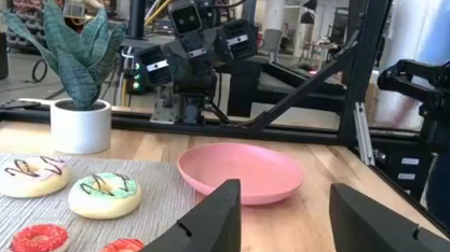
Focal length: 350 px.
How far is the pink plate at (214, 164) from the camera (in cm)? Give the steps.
Actual size ≈ 18.5 cm
Opposite edges: (179, 157), (298, 187)
Size in the image = √((298 - 179)² + (187 - 157)²) = 123 px
Distance from the camera = focal length · actual size / size in the image = 350 · 18.5 / 123 = 52.6 cm
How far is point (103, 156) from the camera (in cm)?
58.0
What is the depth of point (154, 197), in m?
0.454
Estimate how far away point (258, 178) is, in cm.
55.8
